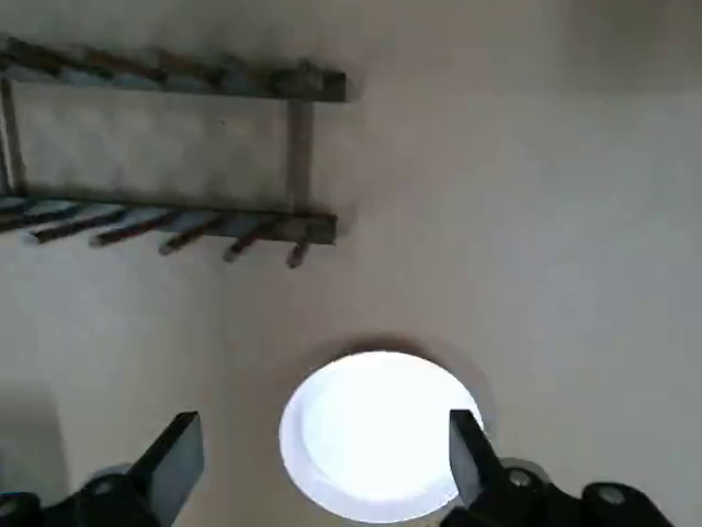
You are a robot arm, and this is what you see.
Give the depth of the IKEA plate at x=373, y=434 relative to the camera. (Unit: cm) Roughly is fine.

Approximately 40 cm.

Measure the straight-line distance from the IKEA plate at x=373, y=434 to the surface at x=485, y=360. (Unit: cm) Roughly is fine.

About 13 cm.

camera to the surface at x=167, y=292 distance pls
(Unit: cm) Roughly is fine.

It's roughly 37 cm from the lens.

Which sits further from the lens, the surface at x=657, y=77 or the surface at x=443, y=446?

I'd go with the surface at x=443, y=446.

